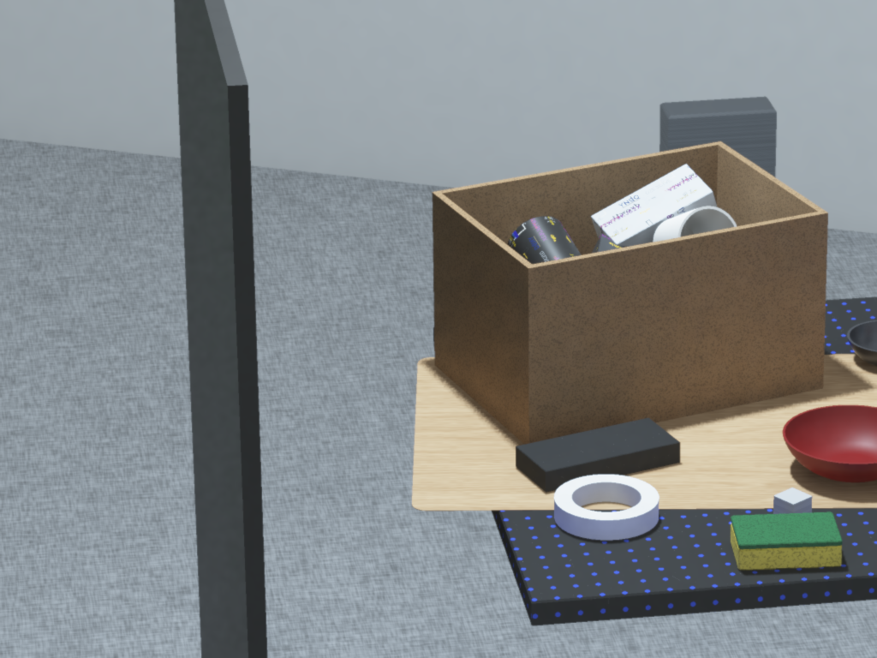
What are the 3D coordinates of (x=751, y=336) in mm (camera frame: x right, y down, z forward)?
(359, 8, 4433)

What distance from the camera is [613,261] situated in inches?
169.99

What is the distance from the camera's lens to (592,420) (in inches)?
172.55

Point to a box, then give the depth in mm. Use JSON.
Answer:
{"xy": [598, 453], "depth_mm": 4285}

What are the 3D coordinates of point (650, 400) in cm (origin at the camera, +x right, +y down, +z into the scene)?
(24.2, 8.2, 440.7)

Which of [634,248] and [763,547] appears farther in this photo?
[634,248]

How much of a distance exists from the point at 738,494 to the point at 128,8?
3677 millimetres

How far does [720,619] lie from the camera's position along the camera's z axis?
19.422ft

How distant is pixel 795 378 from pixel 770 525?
41.1 cm

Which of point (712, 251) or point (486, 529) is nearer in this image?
point (712, 251)

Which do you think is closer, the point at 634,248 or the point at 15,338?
the point at 634,248

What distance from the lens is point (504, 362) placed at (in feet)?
14.377

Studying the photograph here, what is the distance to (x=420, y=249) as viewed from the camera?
732.3cm

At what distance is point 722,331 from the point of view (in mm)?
4414

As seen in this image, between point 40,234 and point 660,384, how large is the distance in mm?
3193

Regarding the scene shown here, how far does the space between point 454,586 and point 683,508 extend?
1.848m

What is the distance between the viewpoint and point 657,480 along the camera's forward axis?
4.280 metres

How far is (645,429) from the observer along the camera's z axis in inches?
170.93
